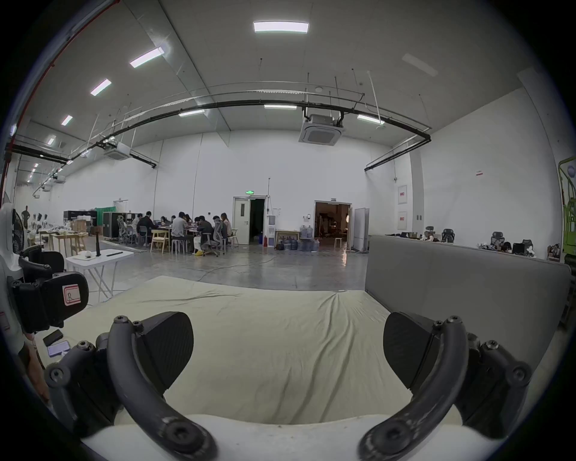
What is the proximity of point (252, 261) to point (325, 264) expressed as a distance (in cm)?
195.8

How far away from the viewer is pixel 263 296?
4.064ft

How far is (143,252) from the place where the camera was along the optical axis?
394.4 centimetres

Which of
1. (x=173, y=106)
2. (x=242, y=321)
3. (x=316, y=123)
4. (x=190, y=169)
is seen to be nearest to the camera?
(x=242, y=321)

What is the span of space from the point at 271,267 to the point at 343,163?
586.9 centimetres

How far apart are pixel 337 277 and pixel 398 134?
269.66 inches

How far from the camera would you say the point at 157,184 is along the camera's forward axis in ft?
22.47

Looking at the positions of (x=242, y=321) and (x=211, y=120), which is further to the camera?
(x=211, y=120)

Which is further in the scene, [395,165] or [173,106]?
[395,165]

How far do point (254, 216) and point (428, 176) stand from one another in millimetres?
8168

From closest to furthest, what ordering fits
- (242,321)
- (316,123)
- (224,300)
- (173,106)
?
(242,321) → (224,300) → (316,123) → (173,106)

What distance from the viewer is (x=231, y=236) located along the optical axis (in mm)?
6112

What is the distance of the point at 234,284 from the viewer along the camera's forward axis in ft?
8.87

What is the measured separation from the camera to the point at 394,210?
7355 millimetres

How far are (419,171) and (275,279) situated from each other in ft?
25.56

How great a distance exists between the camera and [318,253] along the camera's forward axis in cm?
626.2

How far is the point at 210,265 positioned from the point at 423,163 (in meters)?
9.14

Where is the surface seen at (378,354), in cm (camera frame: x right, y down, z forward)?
(41.1, 56.5, 57.1)

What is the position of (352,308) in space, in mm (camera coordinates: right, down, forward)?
(451, 542, 1050)

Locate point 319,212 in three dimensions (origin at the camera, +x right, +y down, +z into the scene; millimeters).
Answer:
(1466, -873, 7905)

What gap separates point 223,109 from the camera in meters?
5.21

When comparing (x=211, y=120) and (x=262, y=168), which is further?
(x=262, y=168)

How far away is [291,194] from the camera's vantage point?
23.515 ft
